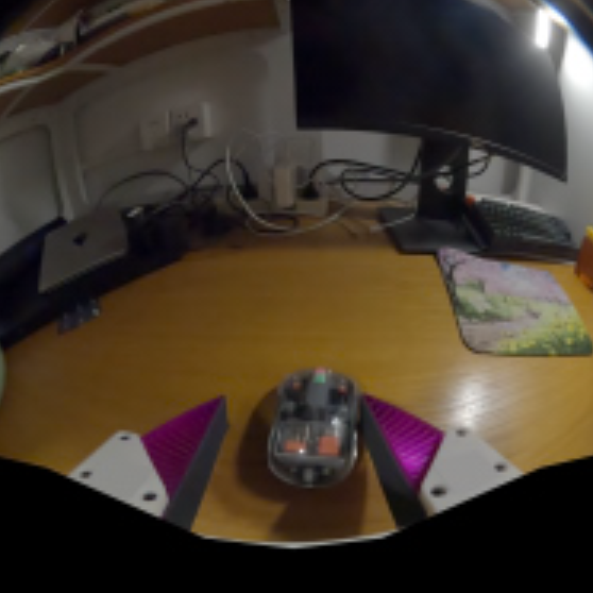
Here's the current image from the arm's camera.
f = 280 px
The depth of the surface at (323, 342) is 26.8 centimetres.
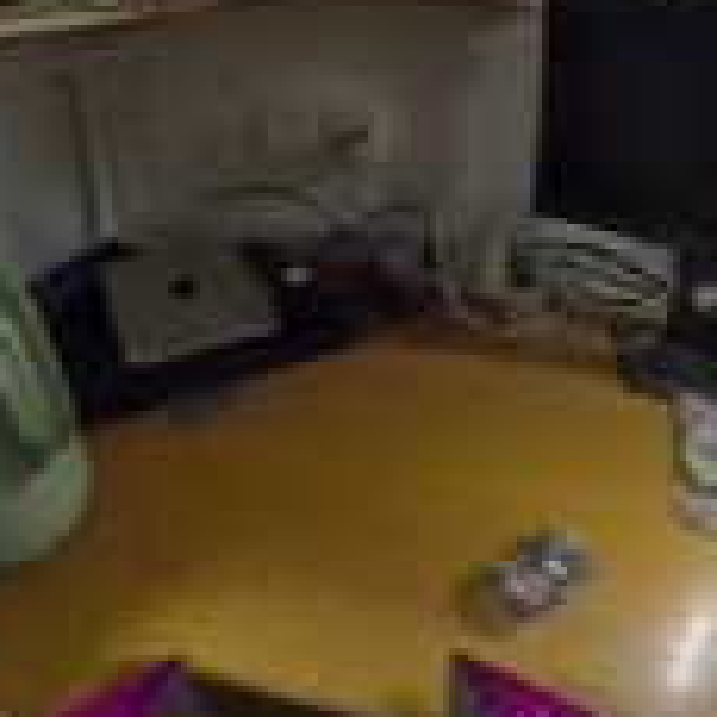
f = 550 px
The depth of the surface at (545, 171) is 52.8 centimetres.
